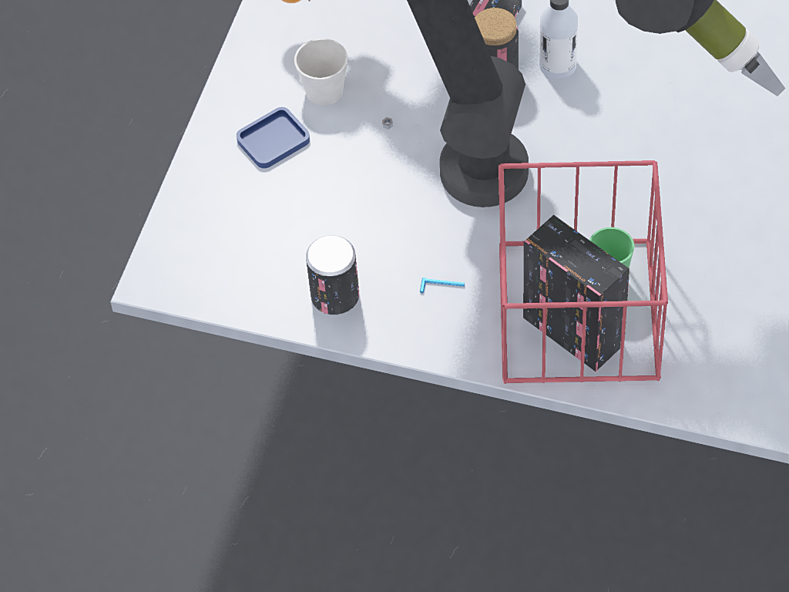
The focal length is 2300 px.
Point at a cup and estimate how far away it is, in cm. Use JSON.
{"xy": [322, 70], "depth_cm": 371.7}
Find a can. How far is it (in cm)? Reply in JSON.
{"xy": [333, 274], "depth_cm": 337.6}
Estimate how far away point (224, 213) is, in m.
3.58
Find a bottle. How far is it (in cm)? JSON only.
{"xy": [558, 40], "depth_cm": 363.1}
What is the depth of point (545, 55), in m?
3.67
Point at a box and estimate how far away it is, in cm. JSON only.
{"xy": [574, 280], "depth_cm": 325.0}
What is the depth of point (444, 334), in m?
3.44
